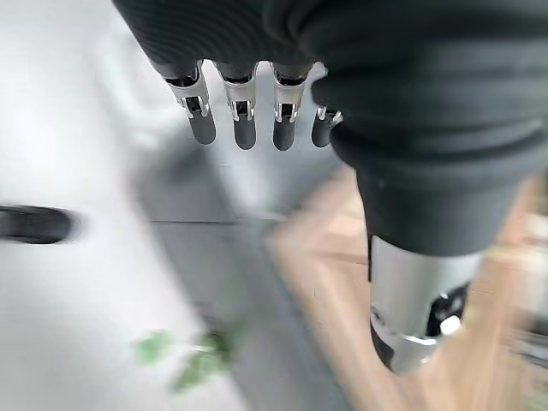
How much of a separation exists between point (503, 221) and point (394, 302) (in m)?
0.034

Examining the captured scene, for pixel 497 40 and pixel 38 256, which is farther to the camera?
pixel 38 256

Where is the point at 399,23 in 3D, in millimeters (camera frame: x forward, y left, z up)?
(43, -19, 32)

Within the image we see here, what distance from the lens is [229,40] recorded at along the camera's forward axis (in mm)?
73

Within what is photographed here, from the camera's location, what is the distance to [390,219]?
65 mm

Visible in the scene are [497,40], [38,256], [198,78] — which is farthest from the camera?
[38,256]

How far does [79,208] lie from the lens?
0.578m

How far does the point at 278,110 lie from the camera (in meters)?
0.164

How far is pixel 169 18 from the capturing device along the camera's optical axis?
2.80 inches

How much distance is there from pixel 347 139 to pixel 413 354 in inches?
2.77

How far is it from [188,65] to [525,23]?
0.327 feet

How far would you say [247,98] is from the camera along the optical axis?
0.502 feet

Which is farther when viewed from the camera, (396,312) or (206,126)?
(206,126)

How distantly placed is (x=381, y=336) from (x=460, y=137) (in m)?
0.067

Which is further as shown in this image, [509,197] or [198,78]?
[198,78]

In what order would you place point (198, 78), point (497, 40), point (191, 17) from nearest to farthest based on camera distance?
point (497, 40), point (191, 17), point (198, 78)

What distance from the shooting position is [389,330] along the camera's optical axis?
0.279ft

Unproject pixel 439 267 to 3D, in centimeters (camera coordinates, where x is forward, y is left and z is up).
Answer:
(6.5, -3.9, -1.1)

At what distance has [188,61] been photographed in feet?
0.293

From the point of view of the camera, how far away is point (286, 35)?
0.061 meters

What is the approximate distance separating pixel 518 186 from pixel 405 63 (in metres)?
0.036

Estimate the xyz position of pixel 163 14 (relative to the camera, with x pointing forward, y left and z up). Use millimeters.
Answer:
(70, 30, 54)

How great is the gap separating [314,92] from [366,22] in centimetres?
2.0
